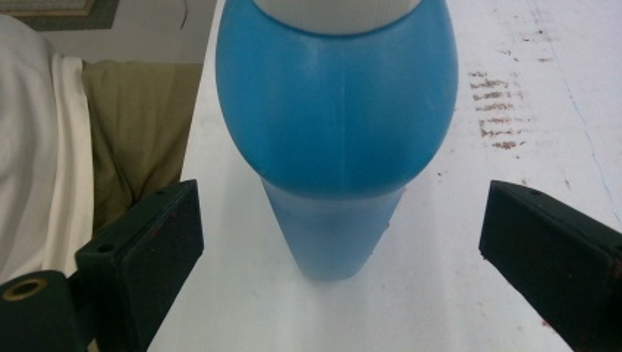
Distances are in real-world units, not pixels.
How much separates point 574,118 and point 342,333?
0.23m

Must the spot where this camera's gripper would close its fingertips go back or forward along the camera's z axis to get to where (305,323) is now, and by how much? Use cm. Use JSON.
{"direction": "forward", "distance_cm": 7.8}

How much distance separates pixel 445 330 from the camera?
0.607ft

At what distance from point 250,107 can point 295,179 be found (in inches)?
0.62

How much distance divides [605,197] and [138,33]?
1.37 m

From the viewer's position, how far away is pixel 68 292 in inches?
2.19

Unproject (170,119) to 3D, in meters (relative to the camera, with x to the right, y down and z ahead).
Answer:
(-0.160, -0.064, 0.364)

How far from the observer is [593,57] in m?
0.26

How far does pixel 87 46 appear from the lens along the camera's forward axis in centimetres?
114.8

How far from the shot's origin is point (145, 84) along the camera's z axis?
0.36 meters

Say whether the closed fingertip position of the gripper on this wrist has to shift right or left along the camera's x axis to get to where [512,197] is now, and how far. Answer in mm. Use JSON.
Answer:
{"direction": "right", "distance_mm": 44}

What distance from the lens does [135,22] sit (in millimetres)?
1188

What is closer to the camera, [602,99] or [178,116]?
[602,99]

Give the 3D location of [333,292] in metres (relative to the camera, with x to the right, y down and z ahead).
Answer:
(0.014, 0.072, 0.196)

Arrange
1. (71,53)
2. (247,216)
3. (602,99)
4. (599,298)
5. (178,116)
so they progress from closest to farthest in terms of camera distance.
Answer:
(599,298) < (247,216) < (602,99) < (178,116) < (71,53)

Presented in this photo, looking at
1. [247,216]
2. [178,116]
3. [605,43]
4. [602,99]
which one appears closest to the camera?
[247,216]

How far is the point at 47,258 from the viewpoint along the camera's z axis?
0.858ft

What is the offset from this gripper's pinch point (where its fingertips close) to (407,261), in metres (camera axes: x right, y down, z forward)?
(0.052, 0.048, 0.090)

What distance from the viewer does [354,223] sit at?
0.09 m

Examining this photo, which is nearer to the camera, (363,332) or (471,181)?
(363,332)

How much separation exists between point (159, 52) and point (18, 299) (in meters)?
1.26

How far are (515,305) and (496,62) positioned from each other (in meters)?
0.19

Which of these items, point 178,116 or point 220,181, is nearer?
point 220,181

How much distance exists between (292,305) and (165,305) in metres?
0.13

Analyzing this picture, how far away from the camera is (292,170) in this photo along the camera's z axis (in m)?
0.06

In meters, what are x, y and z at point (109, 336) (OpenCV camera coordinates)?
(-0.039, 0.031, 0.061)

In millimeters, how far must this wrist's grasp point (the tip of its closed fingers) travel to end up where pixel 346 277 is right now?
95
